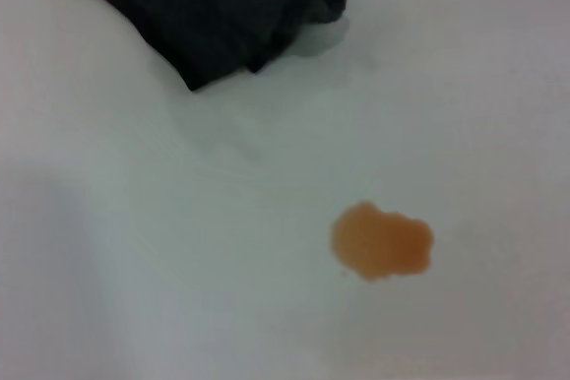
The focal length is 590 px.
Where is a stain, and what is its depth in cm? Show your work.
Location: (380, 244)
Opposite edges: (333, 228), (429, 262)
Size in the image = sqrt((429 - 333)^2 + (262 - 228)^2) = 102 px
Real size: about 4.0 cm
Distance = focal length * real size / size in the image = 590 * 4.0 / 102 = 23.1 cm
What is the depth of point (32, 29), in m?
0.278
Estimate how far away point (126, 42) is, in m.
0.276
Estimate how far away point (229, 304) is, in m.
0.230
